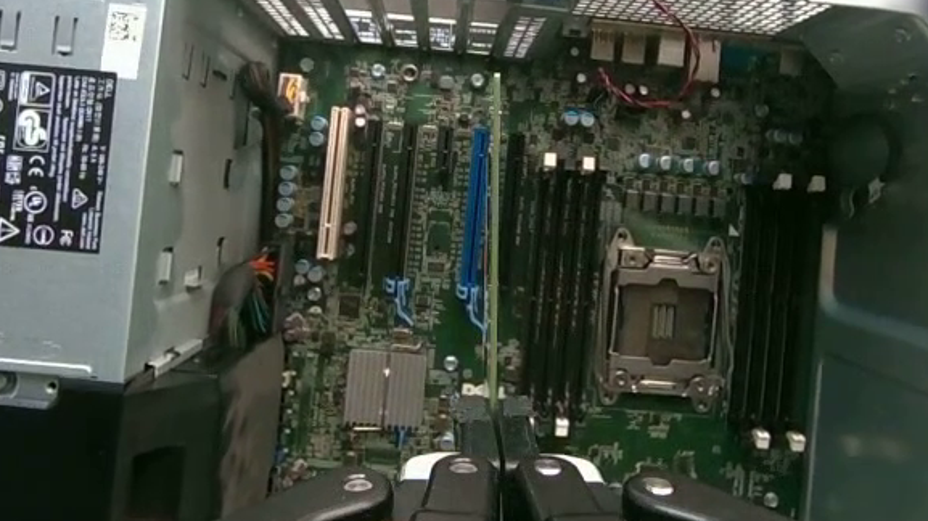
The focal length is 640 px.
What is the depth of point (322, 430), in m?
0.36
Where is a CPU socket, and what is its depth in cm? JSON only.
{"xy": [660, 309], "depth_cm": 36.9}
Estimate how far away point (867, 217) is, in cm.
34.2
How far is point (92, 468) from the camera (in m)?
0.22
